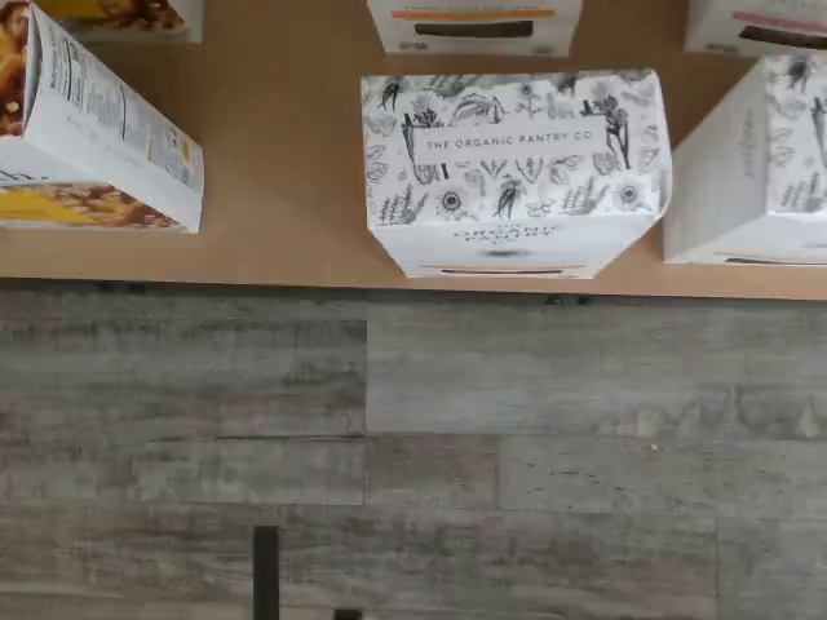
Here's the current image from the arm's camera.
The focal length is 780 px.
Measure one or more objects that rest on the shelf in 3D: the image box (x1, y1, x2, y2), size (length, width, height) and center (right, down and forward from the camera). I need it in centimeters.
white patterned box: [362, 70, 672, 278], [12.2, 6.6, 19.1], [4.7, -5.5, 40.4] cm

